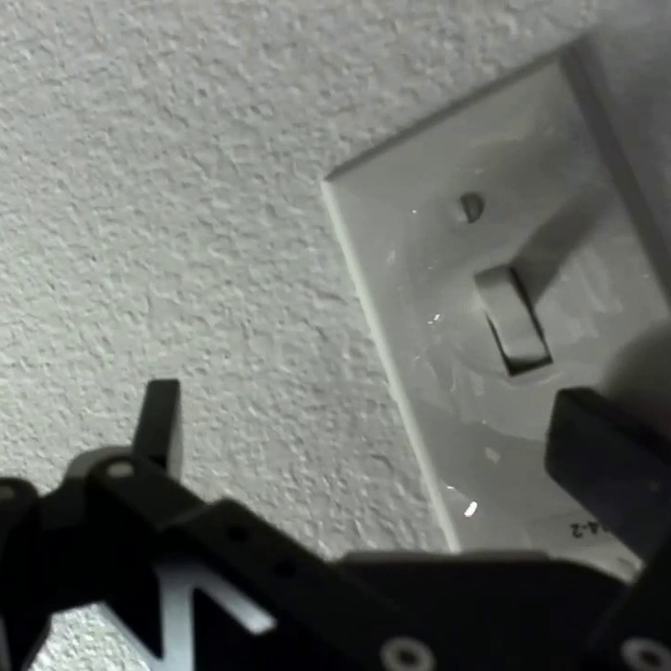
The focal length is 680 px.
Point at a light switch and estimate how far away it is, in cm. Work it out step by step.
Location: (512, 317)
Edges: (491, 268), (532, 369)
Span in the image = √((532 - 491)² + (369 - 268)²) = 109 px
Physical span ≈ 2.6 cm
Distance from the camera = focal length · physical span / span in the image = 680 · 2.6 / 109 = 16.2 cm
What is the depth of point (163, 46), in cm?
23.2
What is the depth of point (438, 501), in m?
0.175
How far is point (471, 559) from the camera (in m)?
0.097
